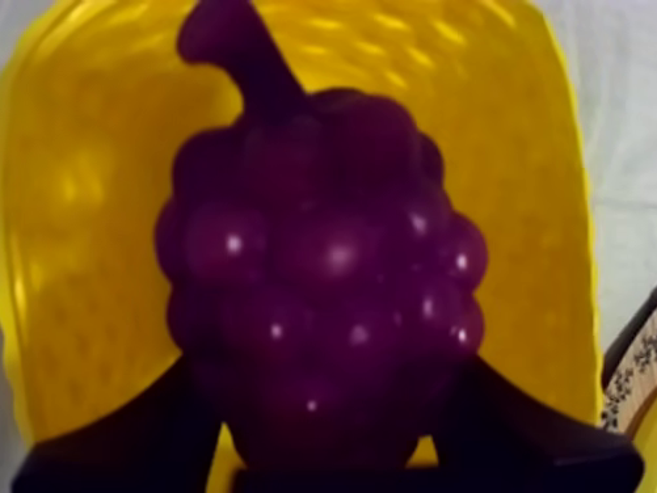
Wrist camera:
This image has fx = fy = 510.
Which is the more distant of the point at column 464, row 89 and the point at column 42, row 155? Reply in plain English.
I'd go with the point at column 464, row 89.

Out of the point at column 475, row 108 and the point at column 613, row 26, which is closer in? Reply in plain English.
The point at column 475, row 108 is closer to the camera.

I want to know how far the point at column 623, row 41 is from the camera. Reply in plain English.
Depth: 284 millimetres.

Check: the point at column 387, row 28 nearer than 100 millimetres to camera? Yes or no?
no

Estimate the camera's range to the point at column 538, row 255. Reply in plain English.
It's about 178 millimetres away.

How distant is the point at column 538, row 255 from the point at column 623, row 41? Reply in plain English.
About 217 millimetres, straight-line.

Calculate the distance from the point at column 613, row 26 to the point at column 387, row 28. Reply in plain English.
Estimated: 196 millimetres.

